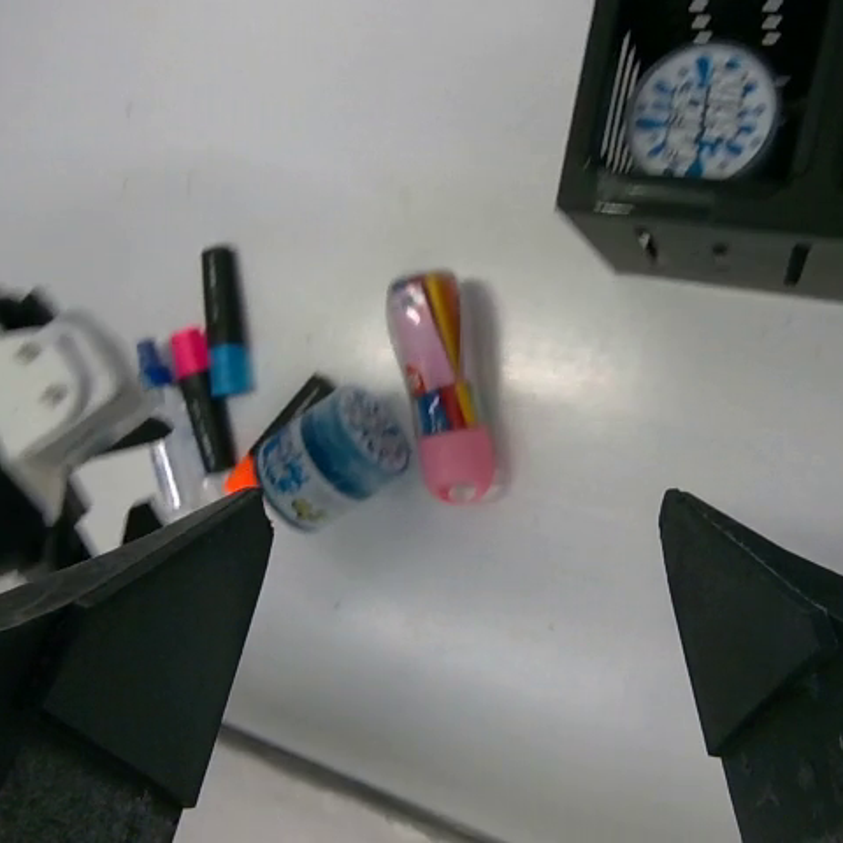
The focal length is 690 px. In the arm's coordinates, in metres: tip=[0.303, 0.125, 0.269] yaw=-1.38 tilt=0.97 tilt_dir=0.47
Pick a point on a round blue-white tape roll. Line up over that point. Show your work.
Round blue-white tape roll: at (703, 118)
Going straight down, the gripper lands at: (653, 469)
Gap right in the picture: about 0.037 m
Gap up in the picture: about 0.151 m
Picture right, in the arm's axes = (cos(yaw), sin(yaw)) = (cos(-1.38), sin(-1.38)) = (0.190, -0.982)
Picture up, in the arm's axes = (-sin(yaw), cos(yaw)) = (0.982, 0.190)
Move = gap right * picture right + gap up * picture up = 0.037 * (0.190, -0.982) + 0.151 * (0.982, 0.190) = (0.155, -0.008) m
New position = tip + move = (0.303, 0.125) + (0.155, -0.008) = (0.458, 0.117) m
Length of the move = sqrt(0.155^2 + (-0.008)^2) = 0.155 m
Lined up before moving (within 0.02 m)? 0.155 >= 0.02, so no
